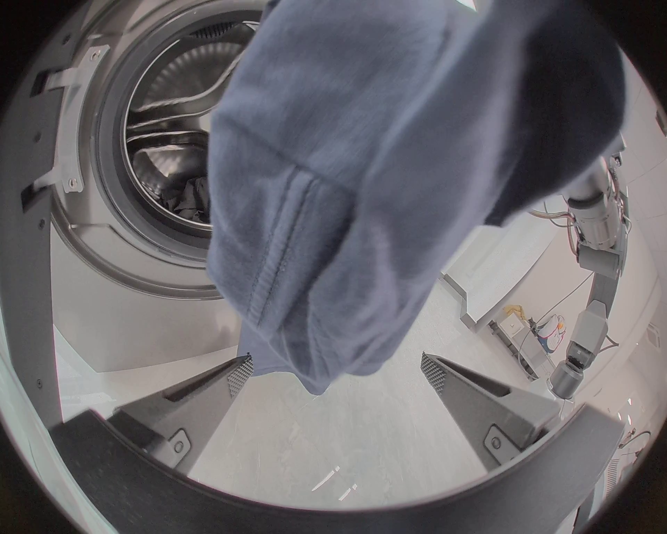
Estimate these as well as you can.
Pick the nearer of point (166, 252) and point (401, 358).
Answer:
point (166, 252)
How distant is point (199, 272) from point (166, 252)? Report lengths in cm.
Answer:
5.8 cm
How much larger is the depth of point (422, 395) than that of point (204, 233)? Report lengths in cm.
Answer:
35.5 cm
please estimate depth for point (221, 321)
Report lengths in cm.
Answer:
31.5 cm
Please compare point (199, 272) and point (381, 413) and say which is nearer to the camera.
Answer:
point (199, 272)
